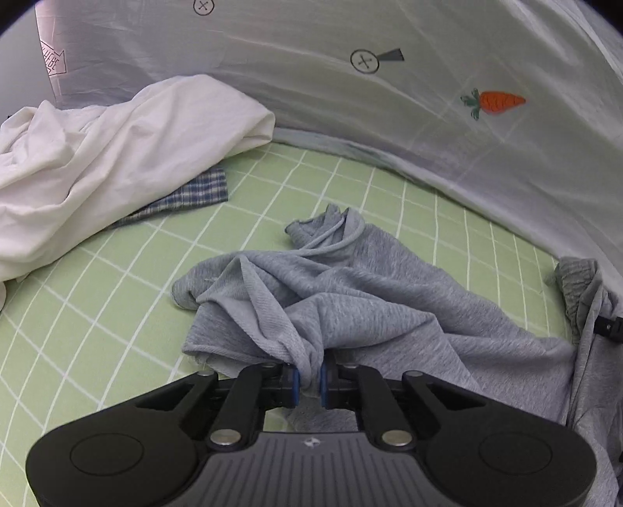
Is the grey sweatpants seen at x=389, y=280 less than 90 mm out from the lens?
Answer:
No
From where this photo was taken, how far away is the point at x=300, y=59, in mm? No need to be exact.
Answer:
232
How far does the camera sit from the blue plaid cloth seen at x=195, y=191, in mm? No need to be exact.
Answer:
231
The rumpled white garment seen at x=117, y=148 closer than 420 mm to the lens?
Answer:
Yes
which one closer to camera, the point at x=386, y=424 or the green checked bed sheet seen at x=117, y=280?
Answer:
point at x=386, y=424
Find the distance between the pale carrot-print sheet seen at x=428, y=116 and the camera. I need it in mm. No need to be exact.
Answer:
249
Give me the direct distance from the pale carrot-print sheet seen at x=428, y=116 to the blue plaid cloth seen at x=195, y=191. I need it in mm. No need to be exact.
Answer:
244
